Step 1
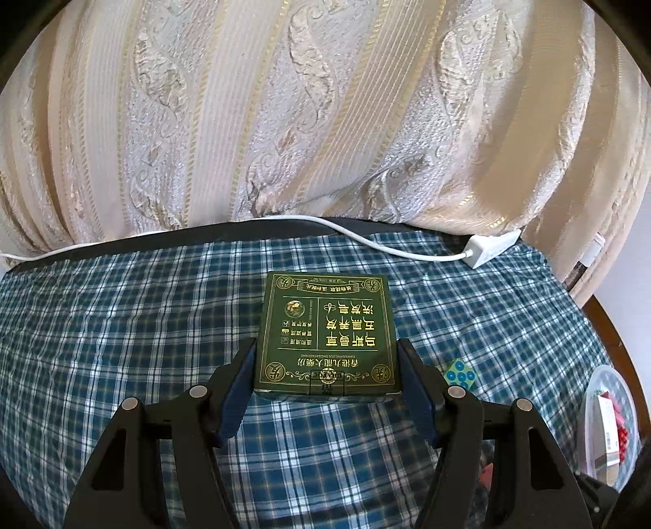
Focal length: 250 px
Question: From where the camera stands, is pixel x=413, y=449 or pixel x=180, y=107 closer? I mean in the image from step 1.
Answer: pixel x=413, y=449

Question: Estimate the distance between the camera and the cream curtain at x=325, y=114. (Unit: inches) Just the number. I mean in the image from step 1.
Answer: 9.8

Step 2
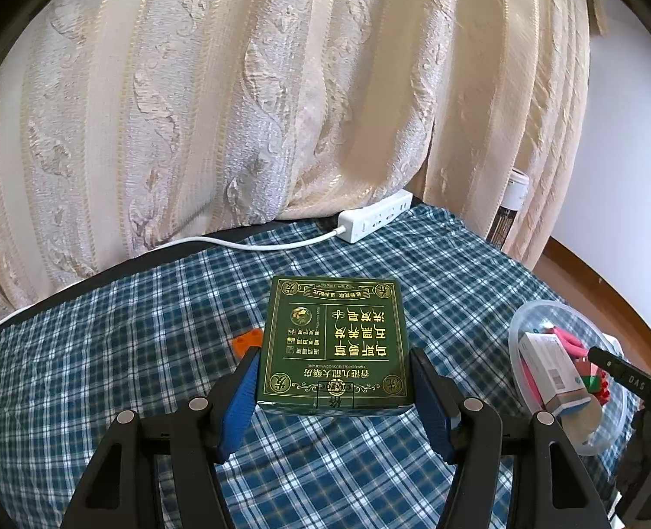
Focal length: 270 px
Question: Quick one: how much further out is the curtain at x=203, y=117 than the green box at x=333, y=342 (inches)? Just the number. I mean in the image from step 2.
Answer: 6.4

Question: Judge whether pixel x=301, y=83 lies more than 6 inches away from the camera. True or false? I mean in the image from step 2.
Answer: True

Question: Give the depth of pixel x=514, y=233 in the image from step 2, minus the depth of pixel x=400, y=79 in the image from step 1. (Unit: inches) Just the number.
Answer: 34.0

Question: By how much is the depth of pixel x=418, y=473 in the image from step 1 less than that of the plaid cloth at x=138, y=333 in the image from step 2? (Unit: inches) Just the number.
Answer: 4.3

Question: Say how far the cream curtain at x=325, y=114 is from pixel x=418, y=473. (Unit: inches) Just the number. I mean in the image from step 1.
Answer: 14.4

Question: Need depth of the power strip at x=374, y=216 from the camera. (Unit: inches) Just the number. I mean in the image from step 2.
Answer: 16.6

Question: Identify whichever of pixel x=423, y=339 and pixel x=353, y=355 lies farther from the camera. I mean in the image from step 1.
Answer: pixel x=423, y=339

